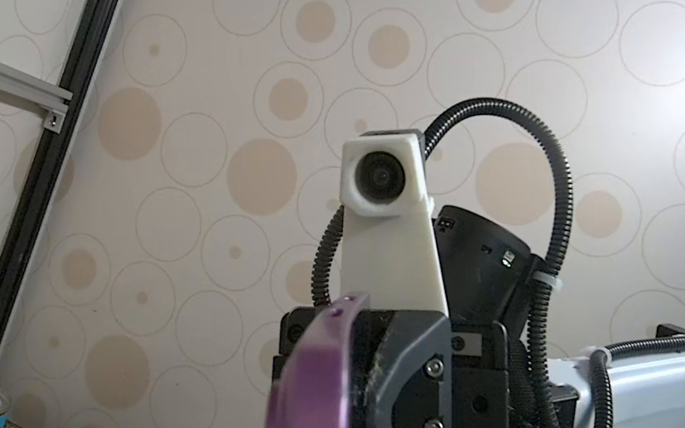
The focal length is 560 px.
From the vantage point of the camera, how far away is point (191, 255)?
2.649 feet

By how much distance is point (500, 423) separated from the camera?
0.23 m

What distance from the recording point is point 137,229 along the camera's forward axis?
817mm

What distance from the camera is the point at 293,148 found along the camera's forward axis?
794 mm

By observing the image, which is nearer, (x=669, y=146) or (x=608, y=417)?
(x=608, y=417)

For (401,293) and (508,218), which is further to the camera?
(508,218)

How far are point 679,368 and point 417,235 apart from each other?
28.5 centimetres

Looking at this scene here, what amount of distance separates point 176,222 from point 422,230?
0.64 meters

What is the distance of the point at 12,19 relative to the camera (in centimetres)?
68.2

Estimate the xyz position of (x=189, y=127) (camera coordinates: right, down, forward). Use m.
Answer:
(-0.228, -0.118, 0.813)

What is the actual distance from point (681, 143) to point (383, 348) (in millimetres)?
698

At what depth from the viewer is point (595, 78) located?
2.470 feet

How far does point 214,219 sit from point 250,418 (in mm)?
272

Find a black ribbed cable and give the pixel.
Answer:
[565,204]

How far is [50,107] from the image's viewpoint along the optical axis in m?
0.77

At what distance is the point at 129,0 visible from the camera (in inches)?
32.64

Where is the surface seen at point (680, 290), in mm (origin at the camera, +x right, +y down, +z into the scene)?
(430, 92, 738)

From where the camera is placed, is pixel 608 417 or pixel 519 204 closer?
pixel 608 417
